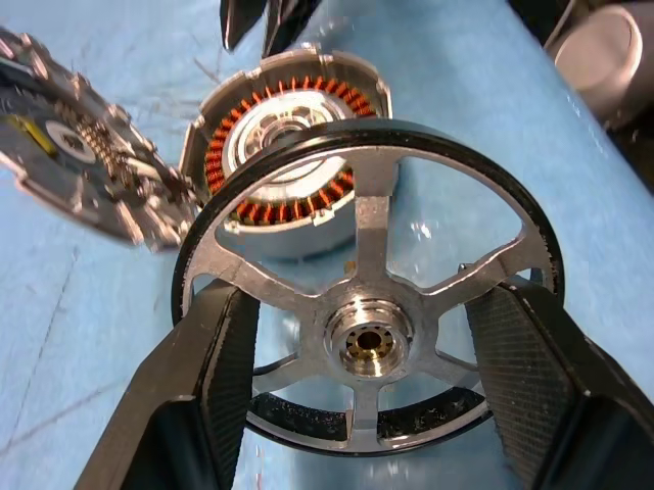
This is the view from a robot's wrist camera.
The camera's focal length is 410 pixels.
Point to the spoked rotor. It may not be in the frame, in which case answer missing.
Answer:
[368, 305]
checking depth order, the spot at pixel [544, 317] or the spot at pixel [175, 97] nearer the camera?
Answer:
spot at pixel [544, 317]
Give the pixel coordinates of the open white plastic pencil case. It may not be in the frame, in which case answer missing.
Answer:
missing
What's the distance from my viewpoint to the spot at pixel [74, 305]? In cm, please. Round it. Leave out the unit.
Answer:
19
